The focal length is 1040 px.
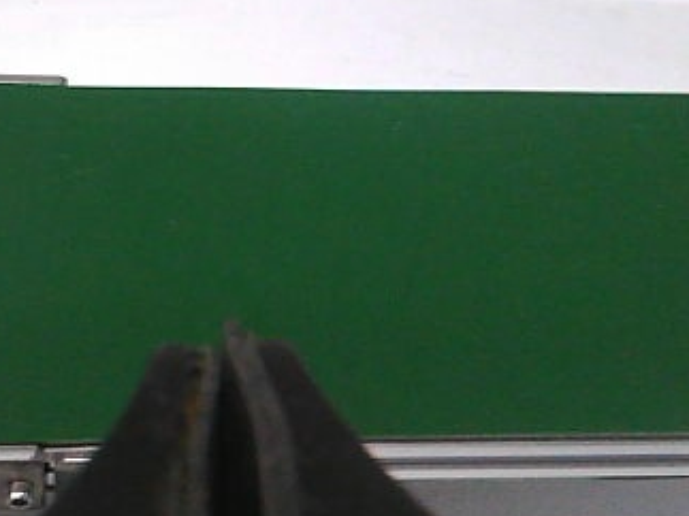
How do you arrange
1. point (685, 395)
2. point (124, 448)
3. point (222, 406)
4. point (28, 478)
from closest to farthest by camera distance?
point (124, 448)
point (222, 406)
point (28, 478)
point (685, 395)

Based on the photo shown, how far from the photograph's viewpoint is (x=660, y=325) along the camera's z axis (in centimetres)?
35.1

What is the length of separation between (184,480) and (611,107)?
0.36m

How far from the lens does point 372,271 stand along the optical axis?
345 millimetres

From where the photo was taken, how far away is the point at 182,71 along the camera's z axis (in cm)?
49.8

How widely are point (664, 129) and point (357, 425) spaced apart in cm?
18.5

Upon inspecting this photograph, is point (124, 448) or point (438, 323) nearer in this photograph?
point (124, 448)

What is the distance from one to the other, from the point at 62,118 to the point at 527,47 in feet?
0.90

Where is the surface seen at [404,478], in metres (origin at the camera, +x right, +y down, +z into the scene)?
(0.017, 0.067, 0.330)

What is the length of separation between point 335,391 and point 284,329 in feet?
0.08

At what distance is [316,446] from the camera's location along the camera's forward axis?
0.09 metres

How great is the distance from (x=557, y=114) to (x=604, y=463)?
0.14 meters

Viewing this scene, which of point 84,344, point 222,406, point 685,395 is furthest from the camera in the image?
point 685,395

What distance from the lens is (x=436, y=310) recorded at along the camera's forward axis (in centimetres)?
34.0

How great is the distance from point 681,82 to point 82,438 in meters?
0.38

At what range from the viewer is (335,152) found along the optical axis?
37.9cm

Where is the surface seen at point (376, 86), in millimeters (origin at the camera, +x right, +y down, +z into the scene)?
(16, -84, 513)

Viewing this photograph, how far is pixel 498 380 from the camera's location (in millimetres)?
326

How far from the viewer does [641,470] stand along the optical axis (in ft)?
1.08

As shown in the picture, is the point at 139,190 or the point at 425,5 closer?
the point at 139,190

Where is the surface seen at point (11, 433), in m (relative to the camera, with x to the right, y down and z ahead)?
(-0.092, 0.049, 0.287)

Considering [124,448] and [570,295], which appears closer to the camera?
[124,448]

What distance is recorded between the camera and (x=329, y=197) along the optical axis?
1.194 feet
